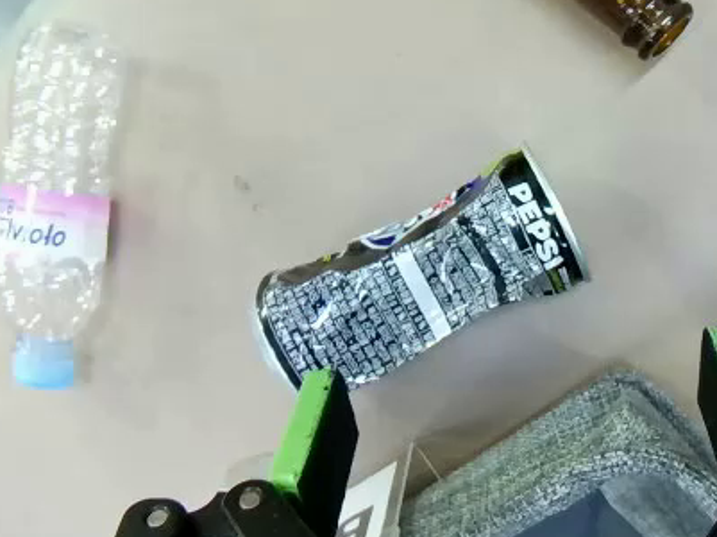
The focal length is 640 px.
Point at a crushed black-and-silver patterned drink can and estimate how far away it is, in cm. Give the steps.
Location: (358, 312)
Edge pixels: (274, 354), (562, 210)
Size in the image = sqrt((562 - 274)^2 + (354 - 210)^2) = 322 px
Real size: about 10.3 cm
Distance from the camera = focal length * real size / size in the image = 640 * 10.3 / 322 = 20.5 cm
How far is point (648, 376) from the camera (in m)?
0.22
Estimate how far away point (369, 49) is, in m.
0.26
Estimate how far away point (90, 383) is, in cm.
27.5
